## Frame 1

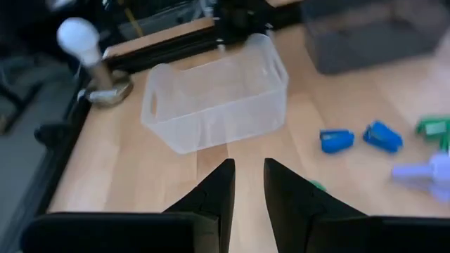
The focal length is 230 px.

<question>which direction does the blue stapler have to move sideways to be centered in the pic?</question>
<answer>left</answer>
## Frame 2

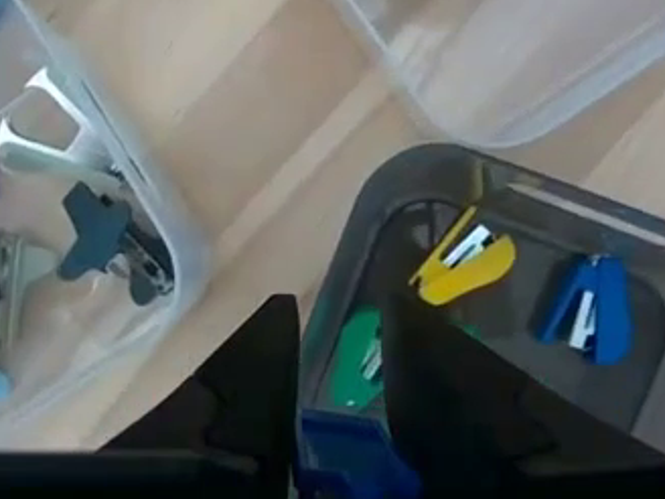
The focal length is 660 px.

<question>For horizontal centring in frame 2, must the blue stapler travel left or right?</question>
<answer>left</answer>
